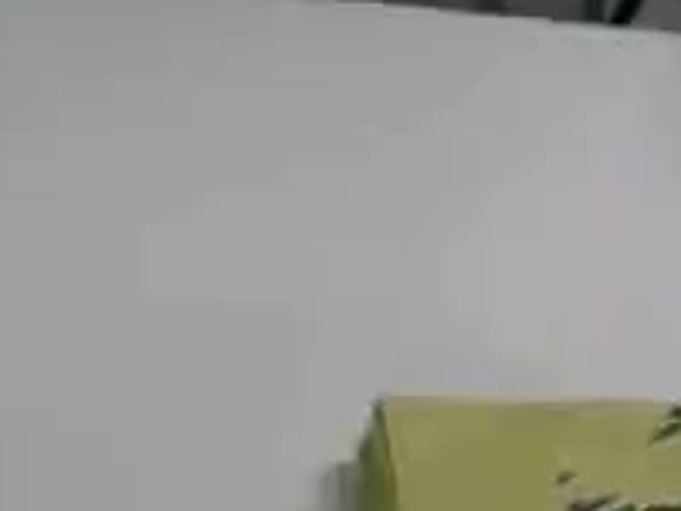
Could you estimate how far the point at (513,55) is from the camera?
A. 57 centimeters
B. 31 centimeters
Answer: A.
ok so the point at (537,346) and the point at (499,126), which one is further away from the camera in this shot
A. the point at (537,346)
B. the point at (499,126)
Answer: B.
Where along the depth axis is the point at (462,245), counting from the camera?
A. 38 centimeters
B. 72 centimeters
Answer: A.
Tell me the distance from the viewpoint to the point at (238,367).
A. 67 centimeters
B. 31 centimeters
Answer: B.
